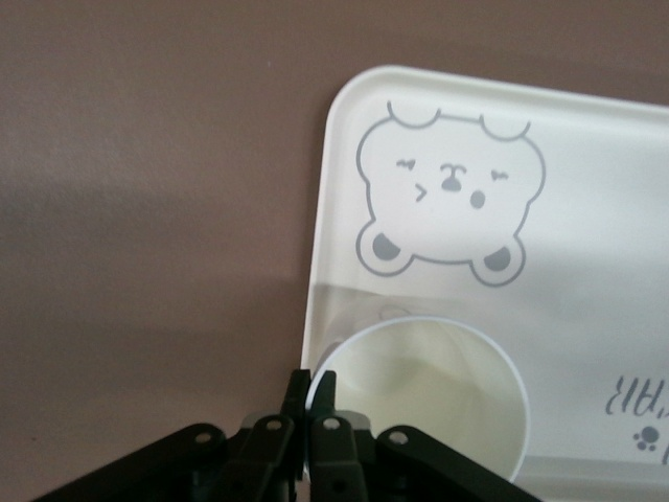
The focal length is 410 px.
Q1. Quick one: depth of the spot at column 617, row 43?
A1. approximately 0.218 m

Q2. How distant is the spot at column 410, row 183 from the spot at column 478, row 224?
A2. approximately 0.043 m

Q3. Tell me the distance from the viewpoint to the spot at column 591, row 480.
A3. approximately 0.236 m

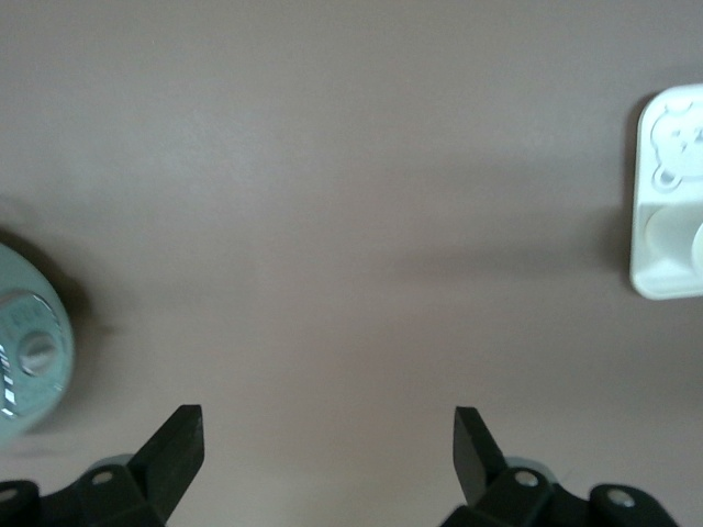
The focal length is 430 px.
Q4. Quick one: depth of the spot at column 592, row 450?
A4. approximately 0.532 m

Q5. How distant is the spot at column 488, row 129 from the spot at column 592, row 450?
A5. approximately 0.418 m

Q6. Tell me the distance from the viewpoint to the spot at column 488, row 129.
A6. approximately 0.443 m

